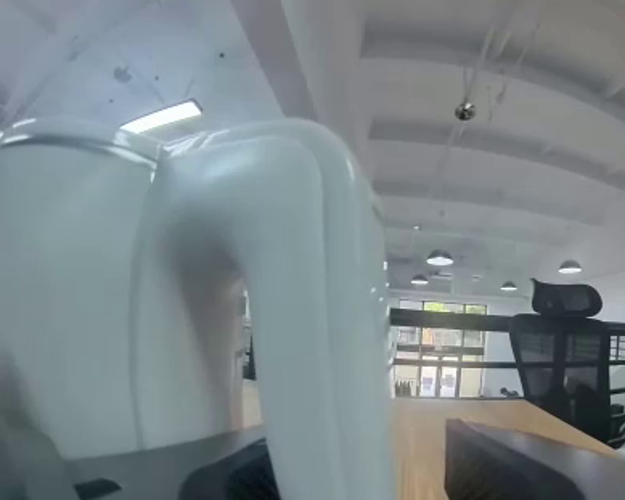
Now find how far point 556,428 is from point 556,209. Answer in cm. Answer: 587
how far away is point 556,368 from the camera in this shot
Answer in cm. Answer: 51
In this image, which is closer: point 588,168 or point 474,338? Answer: point 588,168
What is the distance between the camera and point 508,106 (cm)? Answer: 233
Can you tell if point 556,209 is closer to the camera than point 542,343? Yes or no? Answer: no
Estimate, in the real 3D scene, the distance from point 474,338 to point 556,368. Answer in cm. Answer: 576
